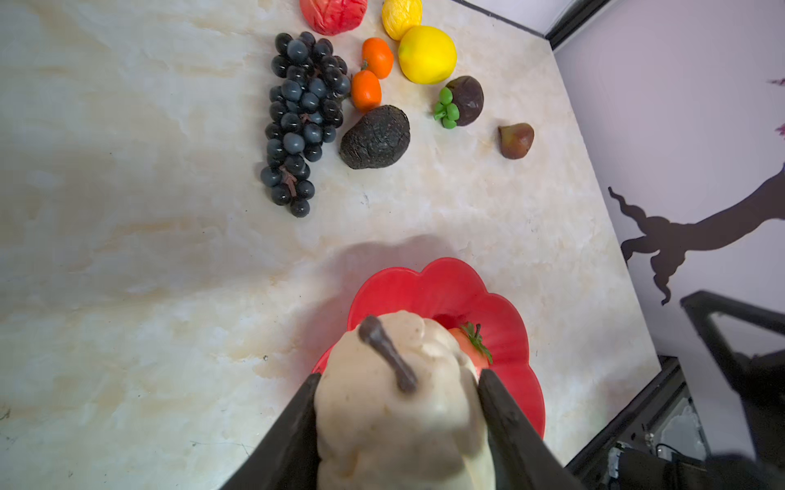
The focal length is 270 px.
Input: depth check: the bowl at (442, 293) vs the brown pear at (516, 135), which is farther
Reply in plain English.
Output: The more distant is the brown pear.
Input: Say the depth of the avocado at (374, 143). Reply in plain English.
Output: Approximately 11.0 inches.
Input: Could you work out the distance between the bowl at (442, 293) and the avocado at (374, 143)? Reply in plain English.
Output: Somewhere around 6.4 inches.
